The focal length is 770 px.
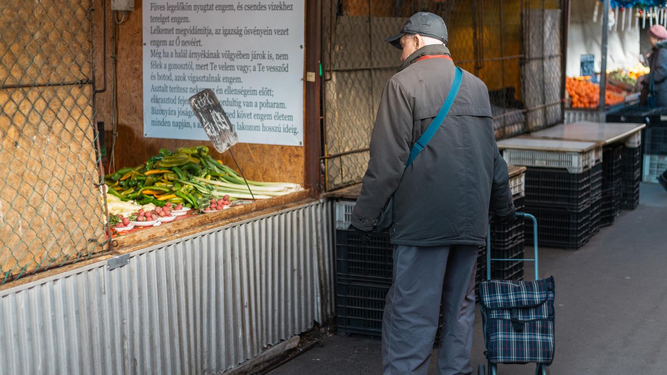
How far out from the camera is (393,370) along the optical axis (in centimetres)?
437

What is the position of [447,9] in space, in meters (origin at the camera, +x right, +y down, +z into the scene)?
(1.14, -1.77, 7.68)

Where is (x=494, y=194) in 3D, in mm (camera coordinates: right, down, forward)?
(969, 42, 4647)

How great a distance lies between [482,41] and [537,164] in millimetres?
1524

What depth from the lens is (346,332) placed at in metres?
5.87

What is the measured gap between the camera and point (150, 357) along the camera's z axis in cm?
437

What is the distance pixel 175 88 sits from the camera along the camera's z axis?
601cm

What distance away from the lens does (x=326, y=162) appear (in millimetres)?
5855

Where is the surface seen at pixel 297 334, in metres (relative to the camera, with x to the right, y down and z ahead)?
(-0.27, 1.08, 5.68)

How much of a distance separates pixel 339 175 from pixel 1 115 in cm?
298

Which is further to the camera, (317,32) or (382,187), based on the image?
(317,32)

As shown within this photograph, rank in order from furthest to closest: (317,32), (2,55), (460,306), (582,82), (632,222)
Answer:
(582,82), (632,222), (317,32), (460,306), (2,55)

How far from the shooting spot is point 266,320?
535 centimetres

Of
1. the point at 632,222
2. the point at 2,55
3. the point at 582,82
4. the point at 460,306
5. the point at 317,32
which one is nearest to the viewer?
the point at 2,55

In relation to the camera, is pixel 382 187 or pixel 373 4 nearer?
pixel 382 187

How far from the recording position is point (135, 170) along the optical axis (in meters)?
5.73

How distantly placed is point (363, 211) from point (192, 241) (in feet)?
3.73

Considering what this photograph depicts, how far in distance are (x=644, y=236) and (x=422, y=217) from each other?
5706 mm

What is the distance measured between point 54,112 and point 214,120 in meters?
1.58

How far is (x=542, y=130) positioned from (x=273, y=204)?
5599 mm

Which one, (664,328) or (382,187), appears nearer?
(382,187)

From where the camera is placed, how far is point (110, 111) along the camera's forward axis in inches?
252

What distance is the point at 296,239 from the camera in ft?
18.3
